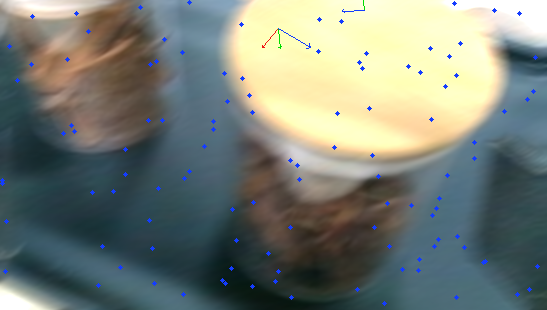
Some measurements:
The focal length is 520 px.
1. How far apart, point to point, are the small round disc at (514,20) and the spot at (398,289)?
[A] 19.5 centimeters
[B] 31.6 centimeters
A
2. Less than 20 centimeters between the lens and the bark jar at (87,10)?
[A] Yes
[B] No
A
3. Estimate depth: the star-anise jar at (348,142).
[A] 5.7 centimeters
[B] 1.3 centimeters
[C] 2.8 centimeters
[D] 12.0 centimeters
D
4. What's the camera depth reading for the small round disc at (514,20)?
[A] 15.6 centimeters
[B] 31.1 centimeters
B
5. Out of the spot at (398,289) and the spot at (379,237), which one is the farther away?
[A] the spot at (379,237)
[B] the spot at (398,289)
B
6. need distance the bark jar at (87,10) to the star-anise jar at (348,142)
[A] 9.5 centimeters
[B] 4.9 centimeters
A
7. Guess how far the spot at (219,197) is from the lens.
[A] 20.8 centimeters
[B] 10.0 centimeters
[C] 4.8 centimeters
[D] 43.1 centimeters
A
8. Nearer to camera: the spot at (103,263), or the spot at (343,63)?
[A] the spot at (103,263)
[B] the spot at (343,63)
B
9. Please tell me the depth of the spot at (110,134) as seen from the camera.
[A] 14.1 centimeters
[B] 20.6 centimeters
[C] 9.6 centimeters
B
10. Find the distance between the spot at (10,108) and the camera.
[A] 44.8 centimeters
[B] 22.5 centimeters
B
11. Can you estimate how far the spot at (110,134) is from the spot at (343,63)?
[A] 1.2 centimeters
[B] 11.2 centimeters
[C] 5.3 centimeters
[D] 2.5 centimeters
B
